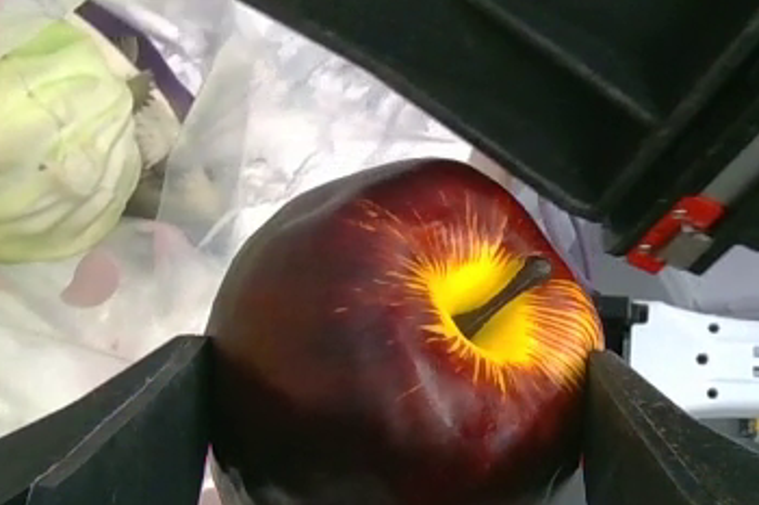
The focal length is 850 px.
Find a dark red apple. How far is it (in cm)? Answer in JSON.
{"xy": [404, 330], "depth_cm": 12.3}
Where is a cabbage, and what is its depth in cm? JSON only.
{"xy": [42, 176], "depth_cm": 27.5}
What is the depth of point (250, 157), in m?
0.476
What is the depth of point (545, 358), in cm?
13.2
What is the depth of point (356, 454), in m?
0.120
